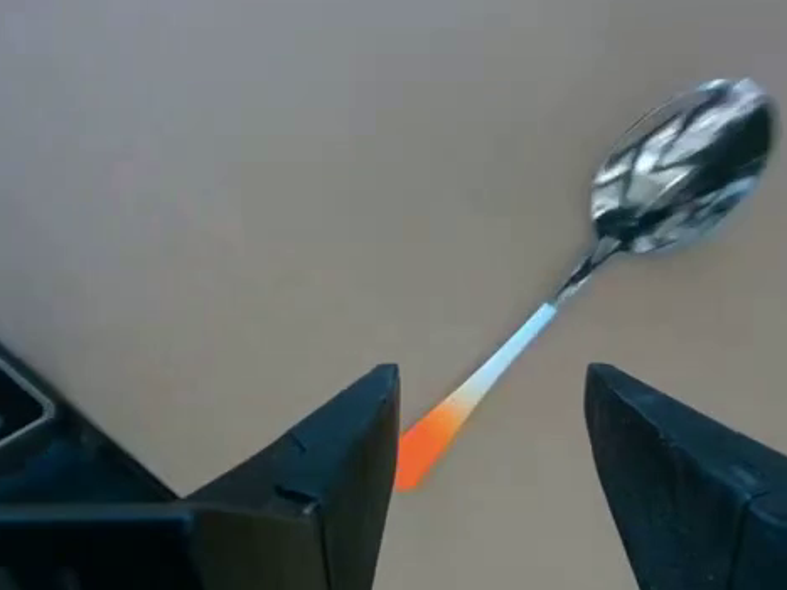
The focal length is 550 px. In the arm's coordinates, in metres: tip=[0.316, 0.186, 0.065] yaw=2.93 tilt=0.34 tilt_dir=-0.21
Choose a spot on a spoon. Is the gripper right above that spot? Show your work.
Spoon: pixel (626, 219)
Spot straight below the gripper: (567, 279)
Error right in the image ≈ 0.017 m
Error up in the image ≈ 0.022 m
Image right, in the arm's axes = (cos(yaw), sin(yaw)) = (cos(2.93), sin(2.93)) = (-0.978, 0.210)
Image up, in the arm's axes = (-sin(yaw), cos(yaw)) = (-0.210, -0.978)
Move = error right × image right + error up × image up = 0.017 × (-0.978, 0.210) + 0.022 × (-0.210, -0.978) = (-0.021, -0.018) m
New position = tip + move = (0.316, 0.186) + (-0.021, -0.018) = (0.295, 0.168) m
Distance to move = √((-0.021)² + (-0.018)²) = 0.028 m
Lined up (within 0.02 m)? 0.028 ≥ 0.02, so no
